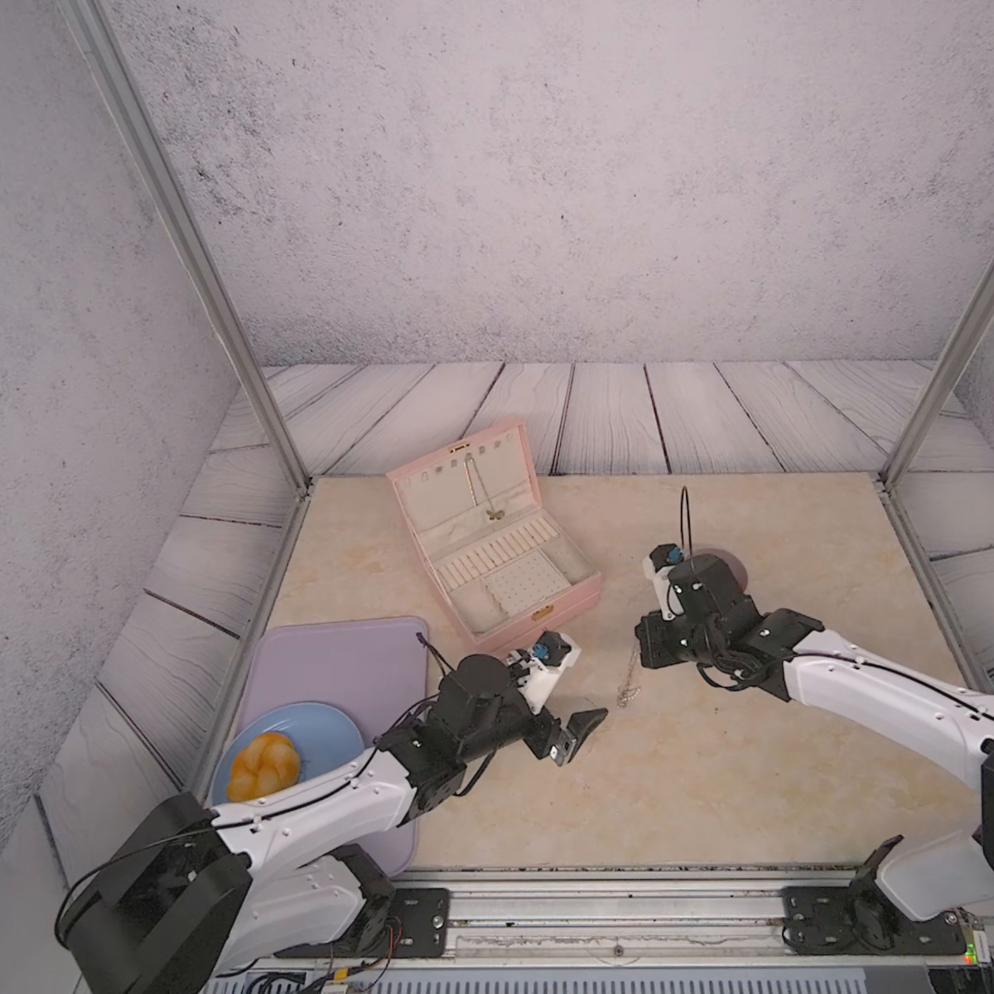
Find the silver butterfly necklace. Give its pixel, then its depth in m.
(470, 460), 0.978 m
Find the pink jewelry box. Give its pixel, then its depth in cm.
(497, 564), 101.8 cm
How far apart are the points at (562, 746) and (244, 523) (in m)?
0.70
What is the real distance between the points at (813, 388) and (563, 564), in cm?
54.9
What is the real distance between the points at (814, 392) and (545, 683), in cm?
75.1
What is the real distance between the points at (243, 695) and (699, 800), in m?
0.68
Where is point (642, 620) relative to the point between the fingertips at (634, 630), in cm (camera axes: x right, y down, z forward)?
-0.2, -3.1, -10.3
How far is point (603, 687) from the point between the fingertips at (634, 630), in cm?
13.8
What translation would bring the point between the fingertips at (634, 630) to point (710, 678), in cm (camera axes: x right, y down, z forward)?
7.7, 3.6, -12.0
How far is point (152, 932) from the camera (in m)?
0.41
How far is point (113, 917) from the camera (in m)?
0.43
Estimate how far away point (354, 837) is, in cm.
55.2
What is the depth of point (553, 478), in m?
1.26
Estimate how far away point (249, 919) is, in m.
0.50
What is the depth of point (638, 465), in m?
1.26
